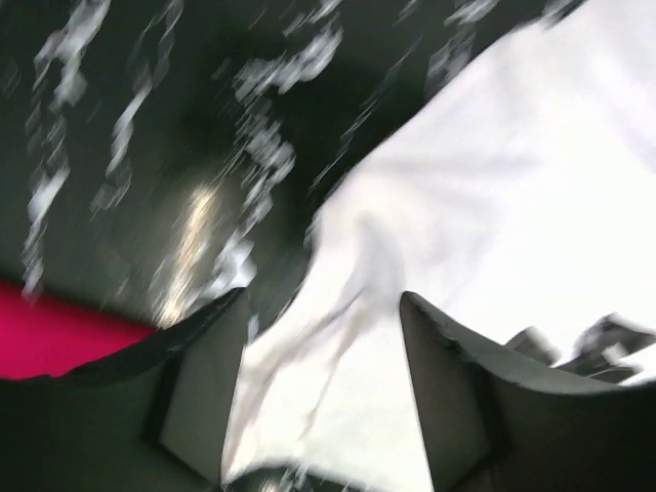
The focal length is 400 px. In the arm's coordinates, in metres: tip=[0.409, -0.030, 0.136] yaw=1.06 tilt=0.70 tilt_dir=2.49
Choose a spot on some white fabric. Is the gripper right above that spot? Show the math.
White fabric: pixel (506, 207)
Where the gripper would land: (304, 246)
Error right in the image ≈ 0.142 m
Error up in the image ≈ 0.027 m
Image right, in the arm's axes = (cos(yaw), sin(yaw)) = (cos(1.06), sin(1.06)) = (0.489, 0.872)
Image up, in the arm's axes = (-sin(yaw), cos(yaw)) = (-0.872, 0.489)
Move = error right × image right + error up × image up = 0.142 × (0.489, 0.872) + 0.027 × (-0.872, 0.489) = (0.046, 0.137) m
Target = tip + move = (0.409, -0.030) + (0.046, 0.137) = (0.455, 0.107) m
Length of the move = √(0.046² + 0.137²) = 0.145 m
Lined up (within 0.02 m)? 0.145 ≥ 0.02, so no
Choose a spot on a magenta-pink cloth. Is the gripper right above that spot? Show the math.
Magenta-pink cloth: pixel (51, 335)
Where the gripper would land: (304, 246)
Error right in the image ≈ -0.158 m
Error up in the image ≈ -0.052 m
Image right, in the arm's axes = (cos(yaw), sin(yaw)) = (cos(1.06), sin(1.06)) = (0.489, 0.872)
Image up, in the arm's axes = (-sin(yaw), cos(yaw)) = (-0.872, 0.489)
Move = error right × image right + error up × image up = -0.158 × (0.489, 0.872) + (-0.052) × (-0.872, 0.489) = (-0.032, -0.163) m
Target = tip + move = (0.409, -0.030) + (-0.032, -0.163) = (0.377, -0.193) m
Length of the move = √((-0.032)² + (-0.163)²) = 0.166 m
Lined up (within 0.02 m)? 0.166 ≥ 0.02, so no
